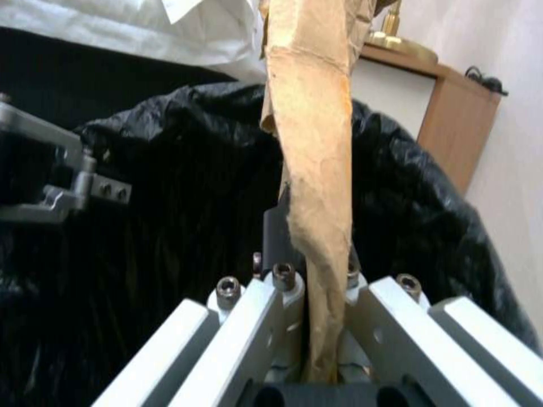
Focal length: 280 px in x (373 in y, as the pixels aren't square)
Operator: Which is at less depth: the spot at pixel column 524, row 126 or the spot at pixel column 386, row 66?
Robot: the spot at pixel column 386, row 66
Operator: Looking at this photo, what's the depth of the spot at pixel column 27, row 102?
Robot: approximately 489 mm
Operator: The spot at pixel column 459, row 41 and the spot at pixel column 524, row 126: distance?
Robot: approximately 217 mm
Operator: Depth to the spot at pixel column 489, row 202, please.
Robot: approximately 653 mm
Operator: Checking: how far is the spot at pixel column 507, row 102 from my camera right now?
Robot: approximately 624 mm
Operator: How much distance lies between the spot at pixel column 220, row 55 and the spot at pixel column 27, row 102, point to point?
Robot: approximately 361 mm
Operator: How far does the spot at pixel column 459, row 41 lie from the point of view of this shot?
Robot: approximately 692 mm
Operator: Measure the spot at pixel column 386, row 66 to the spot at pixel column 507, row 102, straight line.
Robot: approximately 358 mm
